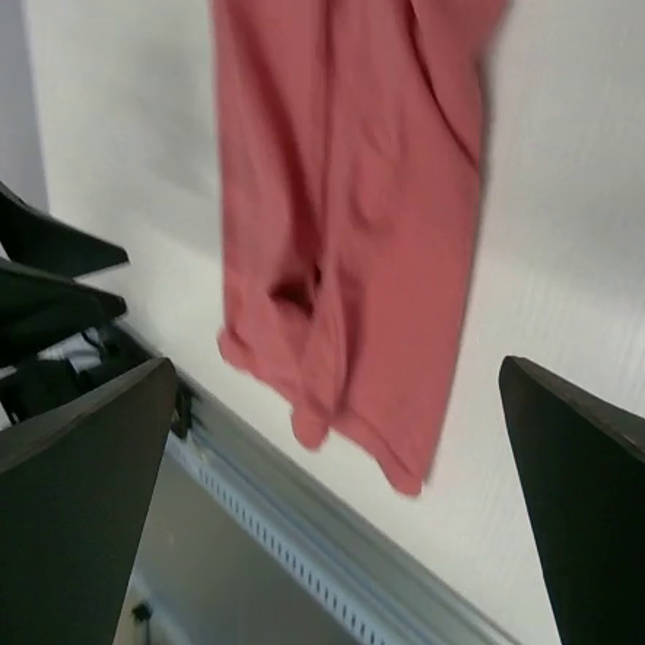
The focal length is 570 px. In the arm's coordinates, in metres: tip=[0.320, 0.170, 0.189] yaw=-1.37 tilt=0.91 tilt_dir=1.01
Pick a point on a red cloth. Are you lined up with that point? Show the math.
Red cloth: at (349, 48)
Spot straight below the gripper: (611, 244)
Offset right in the picture ≈ -0.161 m
Offset up in the picture ≈ 0.103 m
Picture right, in the arm's axes = (cos(yaw), sin(yaw)) = (cos(-1.37), sin(-1.37)) = (0.199, -0.980)
Picture up, in the arm's axes = (-sin(yaw), cos(yaw)) = (0.980, 0.199)
Move = offset right · picture right + offset up · picture up = -0.161 · (0.199, -0.980) + 0.103 · (0.980, 0.199) = (0.069, 0.178) m
Target = tip + move = (0.320, 0.170) + (0.069, 0.178) = (0.389, 0.348) m
Length of the move = √(0.069² + 0.178²) = 0.191 m
Lined up (within 0.02 m)? 0.191 ≥ 0.02, so no
